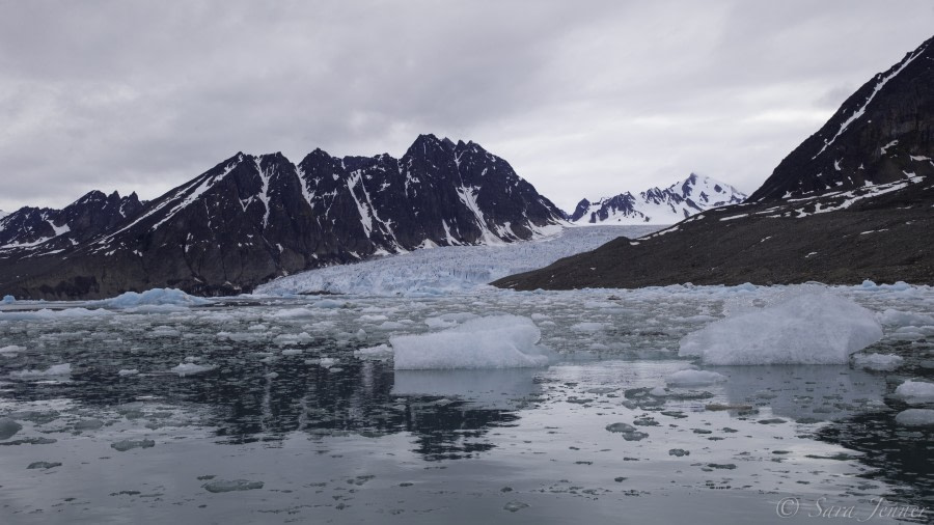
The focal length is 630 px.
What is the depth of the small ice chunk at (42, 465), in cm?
678.5
